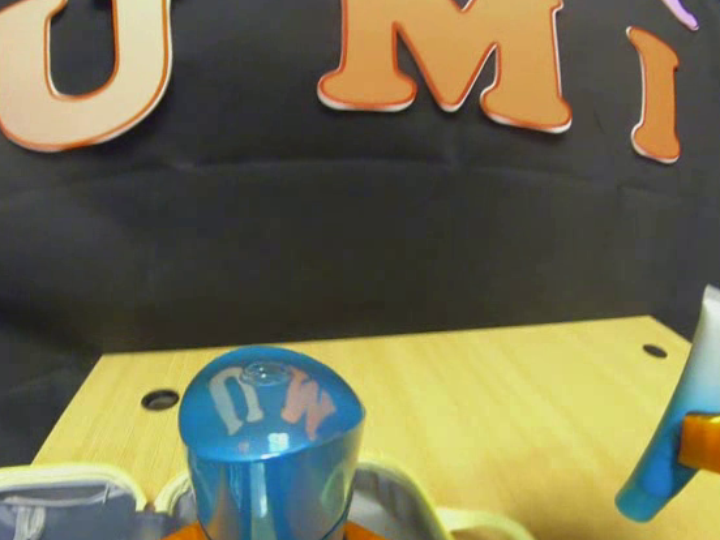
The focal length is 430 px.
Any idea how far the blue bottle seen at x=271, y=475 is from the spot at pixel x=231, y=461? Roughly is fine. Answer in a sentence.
The blue bottle seen at x=271, y=475 and the spot at pixel x=231, y=461 sit about 1 centimeter from each other.

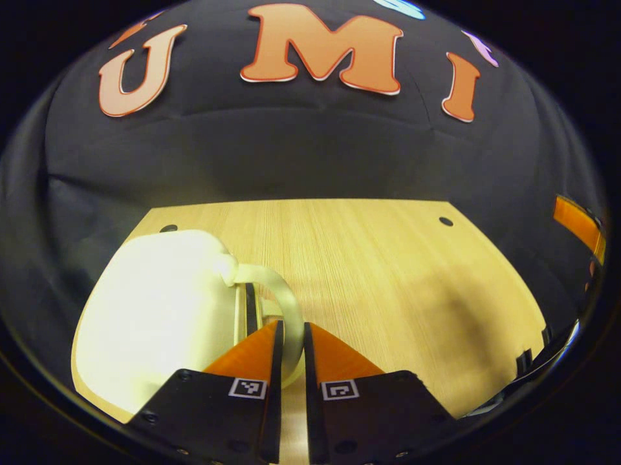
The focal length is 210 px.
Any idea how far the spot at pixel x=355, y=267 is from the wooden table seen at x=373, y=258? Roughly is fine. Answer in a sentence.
The spot at pixel x=355, y=267 and the wooden table seen at x=373, y=258 sit about 6 centimeters from each other.

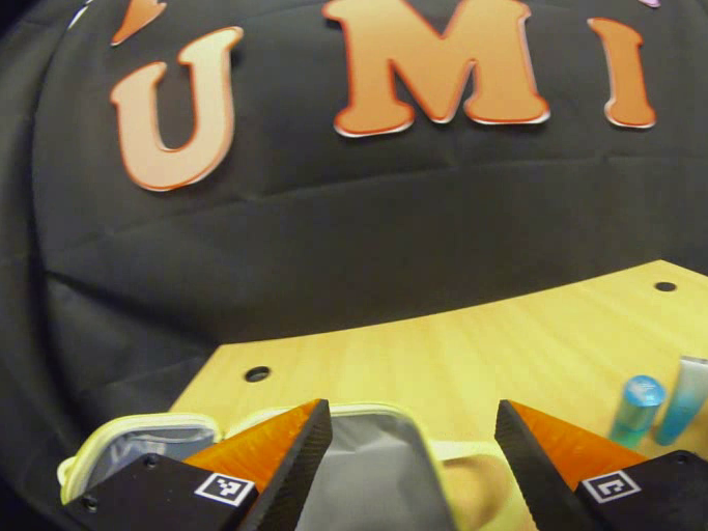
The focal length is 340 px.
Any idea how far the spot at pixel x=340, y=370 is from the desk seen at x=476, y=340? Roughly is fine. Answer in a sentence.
The spot at pixel x=340, y=370 and the desk seen at x=476, y=340 sit about 25 centimeters from each other.

